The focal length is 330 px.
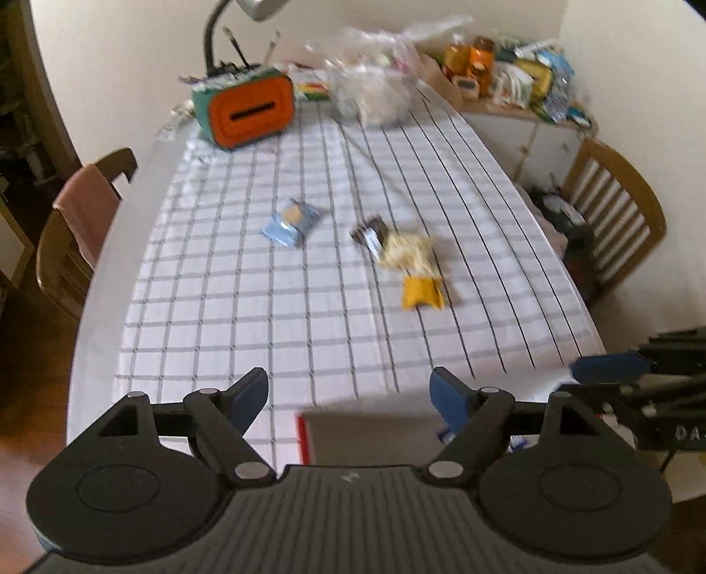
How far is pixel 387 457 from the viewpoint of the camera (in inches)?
12.51

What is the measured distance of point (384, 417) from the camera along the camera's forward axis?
294mm

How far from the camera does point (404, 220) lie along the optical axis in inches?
20.26

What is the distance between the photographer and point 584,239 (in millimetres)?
938

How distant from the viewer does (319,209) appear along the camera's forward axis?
0.524m

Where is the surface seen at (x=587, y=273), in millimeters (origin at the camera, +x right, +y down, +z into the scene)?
(811, -71, 908)

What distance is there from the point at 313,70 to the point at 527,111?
0.687 m

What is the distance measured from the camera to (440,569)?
0.035m

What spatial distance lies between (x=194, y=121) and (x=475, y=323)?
0.807m

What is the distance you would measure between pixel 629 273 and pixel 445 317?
0.877m

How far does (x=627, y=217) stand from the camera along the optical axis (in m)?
0.780

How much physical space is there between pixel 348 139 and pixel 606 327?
3.485 ft

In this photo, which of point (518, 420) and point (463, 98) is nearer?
point (518, 420)

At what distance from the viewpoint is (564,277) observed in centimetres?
46.7

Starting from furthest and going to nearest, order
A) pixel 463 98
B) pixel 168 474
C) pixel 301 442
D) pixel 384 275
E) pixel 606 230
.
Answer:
1. pixel 606 230
2. pixel 463 98
3. pixel 384 275
4. pixel 301 442
5. pixel 168 474

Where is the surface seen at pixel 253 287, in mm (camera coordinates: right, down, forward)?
(-129, -10, 434)
